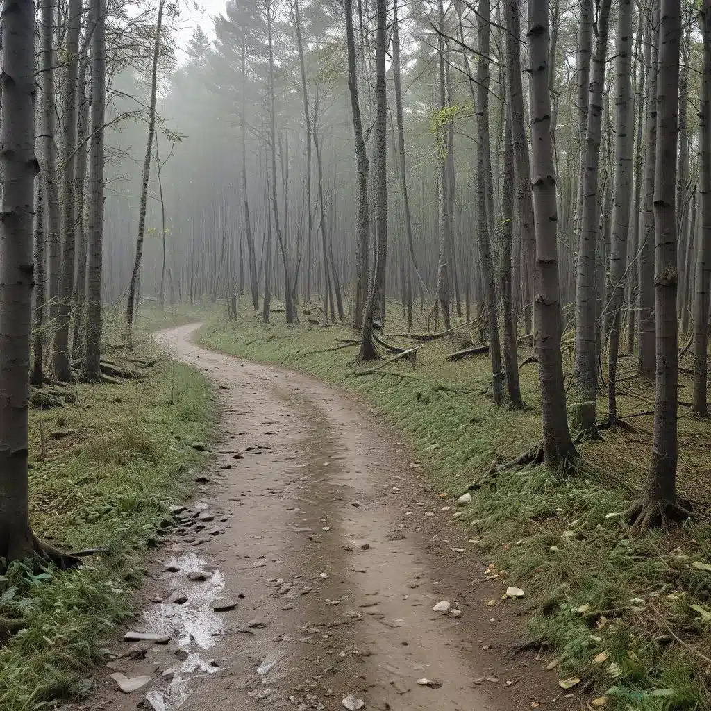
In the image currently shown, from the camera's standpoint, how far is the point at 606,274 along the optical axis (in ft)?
21.4

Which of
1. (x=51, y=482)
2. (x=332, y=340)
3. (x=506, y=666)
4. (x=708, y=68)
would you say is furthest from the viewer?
(x=332, y=340)

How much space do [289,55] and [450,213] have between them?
10.4 metres

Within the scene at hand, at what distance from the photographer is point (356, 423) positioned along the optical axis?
367 inches

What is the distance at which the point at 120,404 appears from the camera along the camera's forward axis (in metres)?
9.01

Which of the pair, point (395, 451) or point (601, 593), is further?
point (395, 451)

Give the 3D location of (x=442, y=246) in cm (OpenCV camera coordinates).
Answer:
(267, -336, 1745)

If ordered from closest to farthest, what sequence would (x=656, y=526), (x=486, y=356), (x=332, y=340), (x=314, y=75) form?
(x=656, y=526) → (x=486, y=356) → (x=332, y=340) → (x=314, y=75)

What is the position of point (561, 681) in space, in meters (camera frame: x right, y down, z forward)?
(1.12, 1.77, 3.08)

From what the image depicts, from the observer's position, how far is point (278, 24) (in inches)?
898

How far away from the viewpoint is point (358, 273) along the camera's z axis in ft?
54.9

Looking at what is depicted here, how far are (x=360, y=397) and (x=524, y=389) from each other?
3260 millimetres

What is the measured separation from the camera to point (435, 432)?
26.5 feet

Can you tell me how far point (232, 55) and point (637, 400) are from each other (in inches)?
988

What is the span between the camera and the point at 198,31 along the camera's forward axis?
3100 cm

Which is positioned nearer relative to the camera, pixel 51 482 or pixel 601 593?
pixel 601 593

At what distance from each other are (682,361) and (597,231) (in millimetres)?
5508

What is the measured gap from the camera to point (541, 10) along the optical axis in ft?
16.7

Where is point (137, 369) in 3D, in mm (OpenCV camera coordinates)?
(-4779, 313, 12484)

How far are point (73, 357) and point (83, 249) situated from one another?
2782mm

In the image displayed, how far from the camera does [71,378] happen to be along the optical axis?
9977 mm

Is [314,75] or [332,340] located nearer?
[332,340]

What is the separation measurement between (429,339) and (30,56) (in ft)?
42.6
